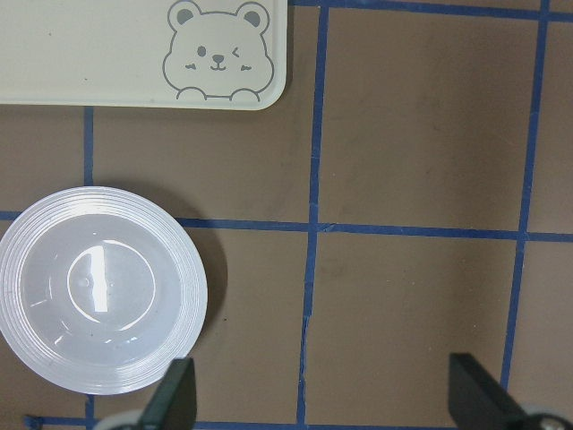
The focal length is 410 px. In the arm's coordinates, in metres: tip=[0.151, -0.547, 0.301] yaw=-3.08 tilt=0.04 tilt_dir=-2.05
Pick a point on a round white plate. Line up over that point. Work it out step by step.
Round white plate: pixel (104, 284)
Spot straight below the gripper: (294, 251)
Offset right in the picture ≈ -0.211 m
Offset up in the picture ≈ -0.032 m
Picture right, in the arm's axes = (cos(yaw), sin(yaw)) = (cos(-3.08), sin(-3.08)) = (-0.998, -0.062)
Picture up, in the arm's axes = (-sin(yaw), cos(yaw)) = (0.062, -0.998)
Move = offset right × picture right + offset up × picture up = -0.211 × (-0.998, -0.062) + (-0.032) × (0.062, -0.998) = (0.209, 0.045) m
Target = tip + move = (0.151, -0.547) + (0.209, 0.045) = (0.360, -0.502) m
Distance to move = √(0.209² + 0.045²) = 0.214 m
Lined up to begin with (within 0.02 m)? 0.214 ≥ 0.02, so no
